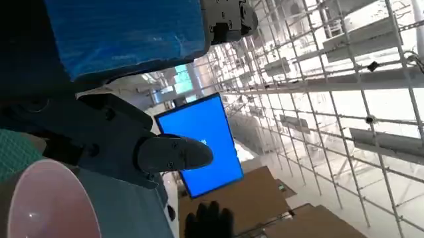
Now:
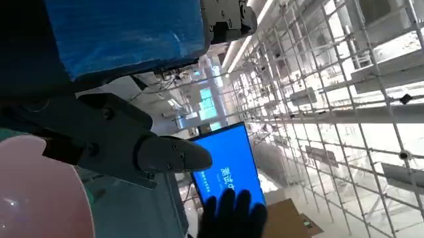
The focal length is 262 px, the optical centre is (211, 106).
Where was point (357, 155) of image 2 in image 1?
[328, 121]
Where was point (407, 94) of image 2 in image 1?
[374, 62]
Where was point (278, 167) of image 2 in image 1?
[253, 136]
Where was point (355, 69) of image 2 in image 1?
[327, 38]
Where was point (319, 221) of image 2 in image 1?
[292, 184]
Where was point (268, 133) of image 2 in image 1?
[244, 104]
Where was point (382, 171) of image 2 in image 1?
[350, 136]
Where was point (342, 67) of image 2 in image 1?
[314, 36]
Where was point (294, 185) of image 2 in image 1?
[269, 152]
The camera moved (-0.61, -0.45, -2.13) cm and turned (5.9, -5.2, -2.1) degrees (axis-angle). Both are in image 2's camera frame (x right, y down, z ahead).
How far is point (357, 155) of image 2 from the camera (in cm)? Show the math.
Same point in image 1: (328, 121)
Lens distortion: small
Corrected for the turn = (328, 121) rotated by (-5.9, 5.2, 2.1) degrees = (358, 155)
Parallax in x = 358 - 357 = 1 px, too small to triangulate
Depth by eye ≈ 375.9 cm
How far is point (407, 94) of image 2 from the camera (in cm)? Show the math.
Same point in image 1: (374, 62)
Lens distortion: small
Corrected for the turn = (374, 62) rotated by (-5.9, 5.2, 2.1) degrees = (408, 94)
Parallax in x = 408 - 407 = 1 px, too small to triangulate
Depth by eye ≈ 261.8 cm
